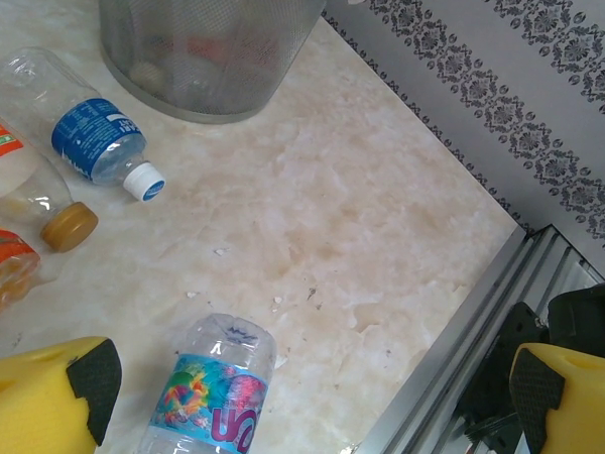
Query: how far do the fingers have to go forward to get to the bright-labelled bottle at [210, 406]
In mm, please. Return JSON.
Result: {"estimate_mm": 100}
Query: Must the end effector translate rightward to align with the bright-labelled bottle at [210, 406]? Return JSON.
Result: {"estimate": false}
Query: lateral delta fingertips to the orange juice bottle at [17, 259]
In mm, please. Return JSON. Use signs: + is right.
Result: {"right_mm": -197}
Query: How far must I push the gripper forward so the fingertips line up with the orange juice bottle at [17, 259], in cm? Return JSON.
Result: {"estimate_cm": 15}
